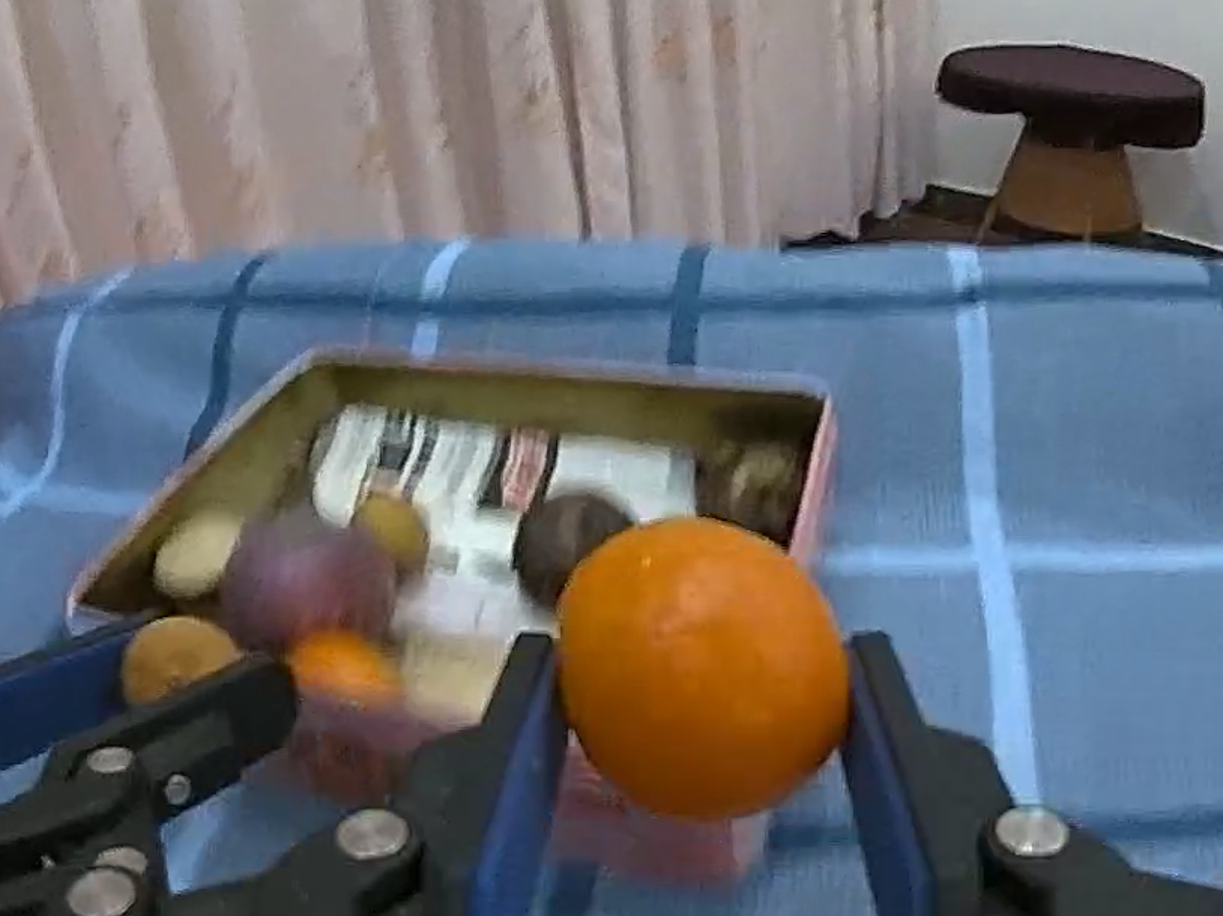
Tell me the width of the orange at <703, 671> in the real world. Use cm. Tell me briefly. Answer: 3.4 cm or so.
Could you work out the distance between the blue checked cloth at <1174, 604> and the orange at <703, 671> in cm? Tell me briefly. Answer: About 21.8 cm, straight-line.
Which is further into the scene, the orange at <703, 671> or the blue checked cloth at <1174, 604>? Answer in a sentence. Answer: The blue checked cloth is more distant.
